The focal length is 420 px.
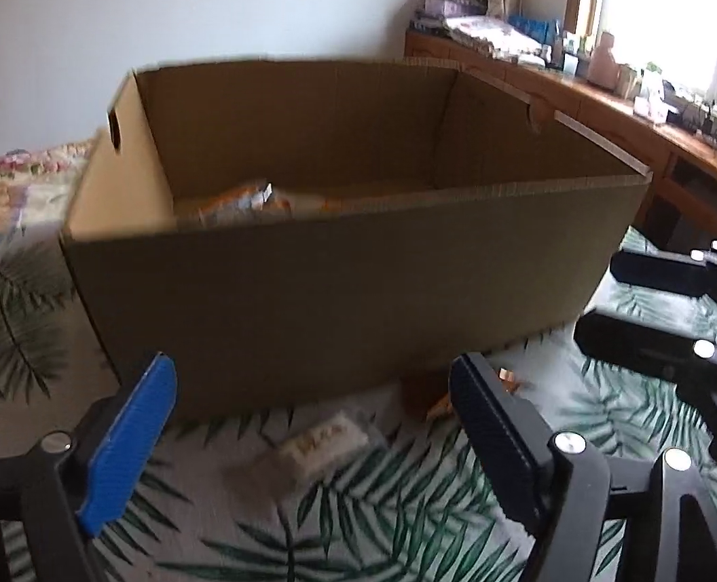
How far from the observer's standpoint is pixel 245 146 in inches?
13.10

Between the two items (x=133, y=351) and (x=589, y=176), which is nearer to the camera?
(x=133, y=351)

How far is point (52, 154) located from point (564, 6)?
212.5cm

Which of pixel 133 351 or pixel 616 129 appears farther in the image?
pixel 616 129

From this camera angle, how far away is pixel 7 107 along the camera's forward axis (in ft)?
4.10

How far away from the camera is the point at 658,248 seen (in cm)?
126.9

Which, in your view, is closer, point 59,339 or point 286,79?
point 59,339

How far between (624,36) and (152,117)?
199.5 cm

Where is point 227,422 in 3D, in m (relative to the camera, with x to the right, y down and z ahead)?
(-0.065, 0.068, 0.199)

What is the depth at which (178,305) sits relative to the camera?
0.442ft

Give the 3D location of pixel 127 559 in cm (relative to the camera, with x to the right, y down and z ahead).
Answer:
(-9.5, 12.2, 13.4)

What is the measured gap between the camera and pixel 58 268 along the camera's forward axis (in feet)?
0.84

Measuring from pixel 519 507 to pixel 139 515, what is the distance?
164 mm

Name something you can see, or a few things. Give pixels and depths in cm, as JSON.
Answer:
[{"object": "pale wrapped bar", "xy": [311, 450], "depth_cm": 18.0}]

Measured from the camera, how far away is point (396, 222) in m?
0.14

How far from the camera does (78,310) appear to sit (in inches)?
9.20

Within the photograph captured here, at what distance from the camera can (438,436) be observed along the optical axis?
21.0cm

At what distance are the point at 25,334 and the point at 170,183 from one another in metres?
0.18
